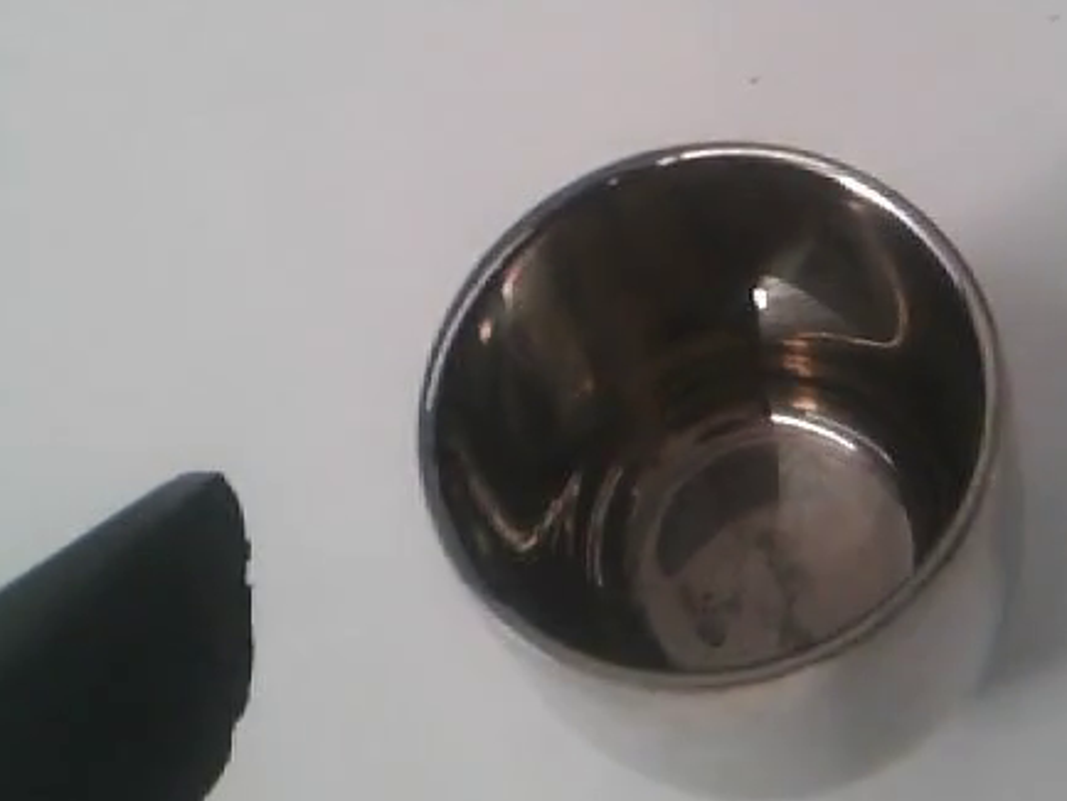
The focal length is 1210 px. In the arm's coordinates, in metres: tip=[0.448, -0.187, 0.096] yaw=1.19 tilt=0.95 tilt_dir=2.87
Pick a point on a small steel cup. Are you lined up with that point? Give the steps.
Small steel cup: pixel (713, 405)
Spot straight below the gripper: (784, 738)
Gap right in the picture ≈ -0.008 m
Gap up in the picture ≈ 0.046 m
Picture right, in the arm's axes = (cos(yaw), sin(yaw)) = (cos(1.19), sin(1.19)) = (0.372, 0.928)
Picture up, in the arm's axes = (-sin(yaw), cos(yaw)) = (-0.928, 0.372)
Move = gap right × picture right + gap up × picture up = -0.008 × (0.372, 0.928) + 0.046 × (-0.928, 0.372) = (-0.046, 0.010) m
Target = tip + move = (0.448, -0.187) + (-0.046, 0.010) = (0.402, -0.177) m
Length of the move = √((-0.046)² + 0.010²) = 0.047 m
Lined up (within 0.02 m)? 0.047 ≥ 0.02, so no
